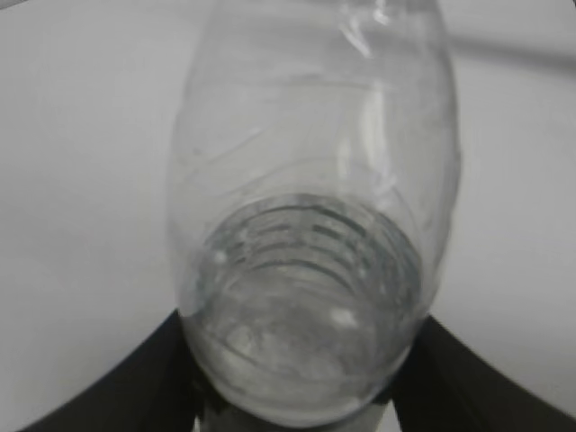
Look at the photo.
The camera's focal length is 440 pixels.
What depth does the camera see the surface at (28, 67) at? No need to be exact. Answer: It's about 298 mm away.
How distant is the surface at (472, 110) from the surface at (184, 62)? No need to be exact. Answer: My estimate is 216 mm.
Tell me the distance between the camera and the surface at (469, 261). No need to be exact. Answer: It's about 212 mm away.
